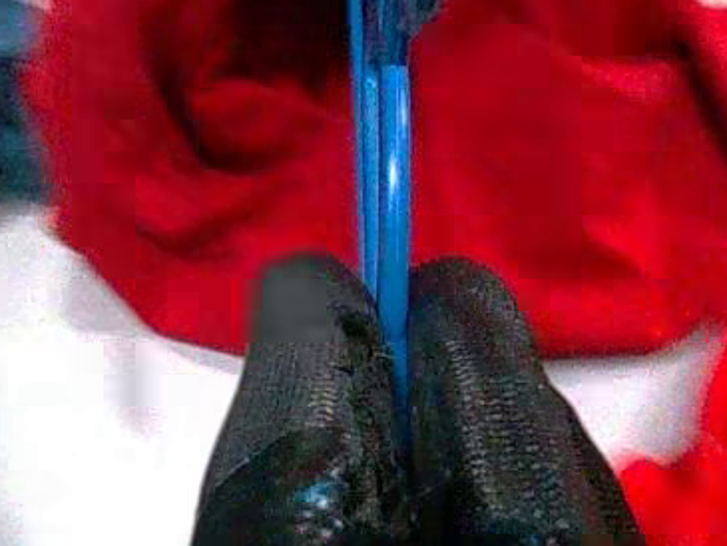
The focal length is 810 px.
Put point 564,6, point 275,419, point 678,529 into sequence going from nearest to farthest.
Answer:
point 275,419, point 678,529, point 564,6

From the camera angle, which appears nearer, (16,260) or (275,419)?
(275,419)

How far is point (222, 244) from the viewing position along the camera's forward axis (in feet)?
0.878

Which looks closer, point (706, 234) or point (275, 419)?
point (275, 419)

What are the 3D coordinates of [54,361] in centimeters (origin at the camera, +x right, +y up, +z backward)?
(-9.8, -2.8, -25.0)

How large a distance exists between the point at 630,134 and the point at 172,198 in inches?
5.76

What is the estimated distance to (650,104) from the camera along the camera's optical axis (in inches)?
9.57

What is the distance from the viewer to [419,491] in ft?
0.219

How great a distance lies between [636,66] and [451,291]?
194mm

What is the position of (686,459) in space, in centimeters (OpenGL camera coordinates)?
(7.8, -4.5, -20.2)

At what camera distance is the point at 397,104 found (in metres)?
0.094

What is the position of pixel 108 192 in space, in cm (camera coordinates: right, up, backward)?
(-8.5, 2.7, -26.2)

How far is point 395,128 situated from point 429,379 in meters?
0.034

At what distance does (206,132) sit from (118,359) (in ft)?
0.261

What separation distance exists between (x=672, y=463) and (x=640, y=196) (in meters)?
0.085

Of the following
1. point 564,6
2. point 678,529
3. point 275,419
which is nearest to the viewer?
point 275,419

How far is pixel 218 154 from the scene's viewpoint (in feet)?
0.885

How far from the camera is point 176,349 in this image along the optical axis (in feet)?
0.829

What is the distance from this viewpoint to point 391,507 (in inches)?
2.44

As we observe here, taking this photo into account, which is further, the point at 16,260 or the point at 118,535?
the point at 16,260

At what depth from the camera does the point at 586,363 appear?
24.6cm

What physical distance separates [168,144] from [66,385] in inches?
3.29

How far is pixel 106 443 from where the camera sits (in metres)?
0.226
